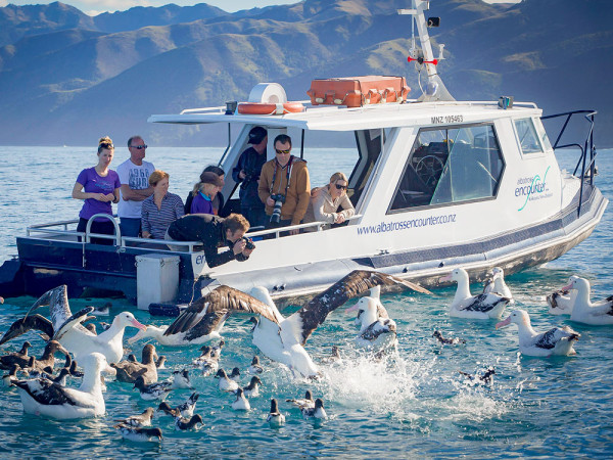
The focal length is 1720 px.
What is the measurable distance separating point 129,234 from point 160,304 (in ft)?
11.2

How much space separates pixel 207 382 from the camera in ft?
57.1

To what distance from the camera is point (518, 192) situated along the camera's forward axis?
2661cm

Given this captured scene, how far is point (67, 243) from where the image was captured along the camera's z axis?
2184 centimetres

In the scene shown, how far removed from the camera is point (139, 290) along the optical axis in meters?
20.6

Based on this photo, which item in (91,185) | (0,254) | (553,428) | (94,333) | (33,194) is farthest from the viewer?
(33,194)

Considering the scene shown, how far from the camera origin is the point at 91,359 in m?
15.9

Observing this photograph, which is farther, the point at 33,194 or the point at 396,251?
the point at 33,194

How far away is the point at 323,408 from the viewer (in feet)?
51.6

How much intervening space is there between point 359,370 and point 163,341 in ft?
9.12

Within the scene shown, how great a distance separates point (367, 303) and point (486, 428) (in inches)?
219

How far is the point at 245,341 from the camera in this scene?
20.2m

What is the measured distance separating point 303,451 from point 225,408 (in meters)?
2.15

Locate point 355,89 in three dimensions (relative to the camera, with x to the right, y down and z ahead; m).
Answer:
(0.73, -2.11, 25.75)

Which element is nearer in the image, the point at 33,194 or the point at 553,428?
the point at 553,428

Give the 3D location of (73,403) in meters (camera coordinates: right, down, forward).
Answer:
(-2.10, 1.55, 15.41)

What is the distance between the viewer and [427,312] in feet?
76.0

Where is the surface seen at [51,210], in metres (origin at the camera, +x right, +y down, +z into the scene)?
(-8.28, -0.65, 55.78)

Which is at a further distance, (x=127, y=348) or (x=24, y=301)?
(x=24, y=301)

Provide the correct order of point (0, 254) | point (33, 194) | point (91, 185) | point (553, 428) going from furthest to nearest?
point (33, 194), point (0, 254), point (91, 185), point (553, 428)

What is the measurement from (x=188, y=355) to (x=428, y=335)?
324 centimetres

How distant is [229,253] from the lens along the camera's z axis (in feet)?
66.9

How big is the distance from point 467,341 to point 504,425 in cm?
551
